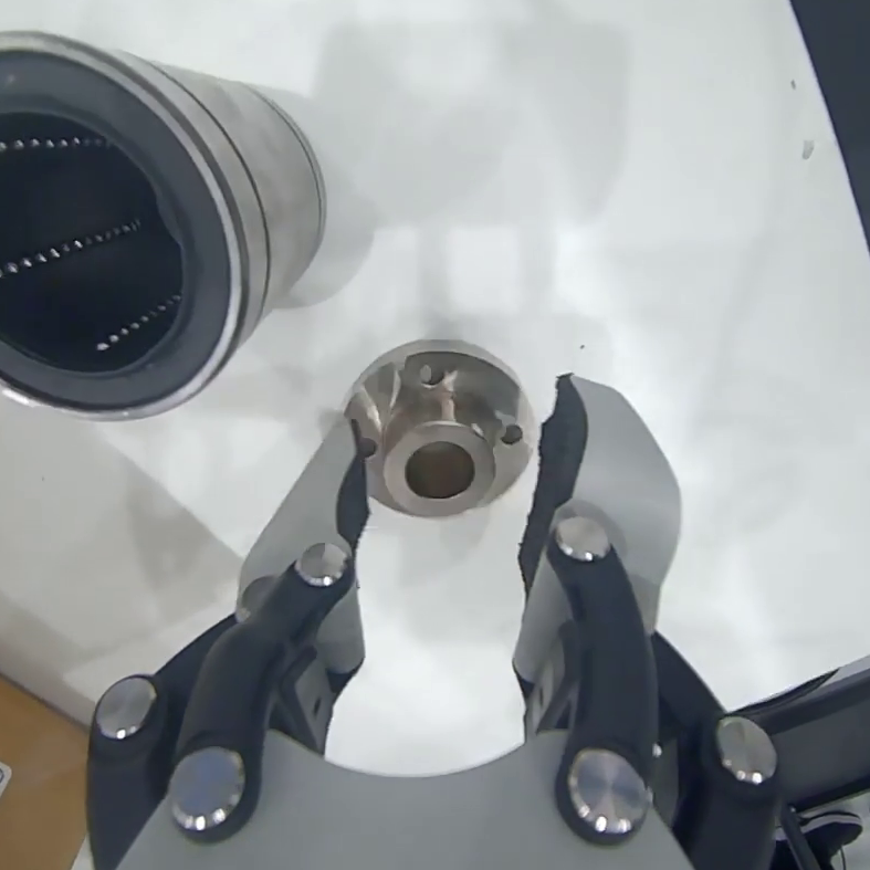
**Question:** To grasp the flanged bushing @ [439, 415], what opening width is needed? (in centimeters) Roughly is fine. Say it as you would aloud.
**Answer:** Four centimetres.

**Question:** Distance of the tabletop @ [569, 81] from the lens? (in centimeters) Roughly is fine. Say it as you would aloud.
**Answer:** Twelve centimetres.

